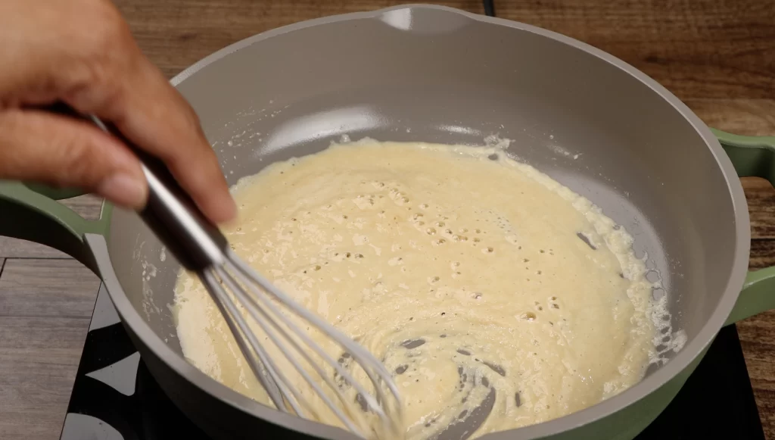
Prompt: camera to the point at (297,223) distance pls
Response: About 61.1 cm.

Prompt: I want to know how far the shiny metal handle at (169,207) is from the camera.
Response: About 43.1 cm.

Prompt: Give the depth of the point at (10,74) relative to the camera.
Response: About 39.3 cm.

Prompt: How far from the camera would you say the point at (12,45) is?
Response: About 39.2 cm.

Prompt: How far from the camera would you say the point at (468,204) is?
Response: About 62.7 cm.

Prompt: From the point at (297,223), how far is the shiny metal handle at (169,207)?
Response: About 18.4 cm.

